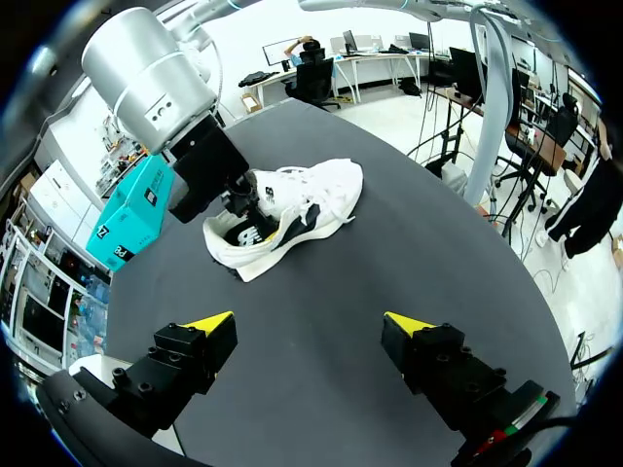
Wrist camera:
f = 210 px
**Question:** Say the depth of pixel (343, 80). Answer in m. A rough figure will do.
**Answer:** About 2.72 m.

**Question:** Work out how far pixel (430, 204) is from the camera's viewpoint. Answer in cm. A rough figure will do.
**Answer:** Approximately 32 cm.

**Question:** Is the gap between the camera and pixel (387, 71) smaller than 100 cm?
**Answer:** no

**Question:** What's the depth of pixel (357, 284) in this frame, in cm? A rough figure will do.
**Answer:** The camera is 28 cm from pixel (357, 284).

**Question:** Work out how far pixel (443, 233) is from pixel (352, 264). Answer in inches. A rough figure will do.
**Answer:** Close to 6 in.

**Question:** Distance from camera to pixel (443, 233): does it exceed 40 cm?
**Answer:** no

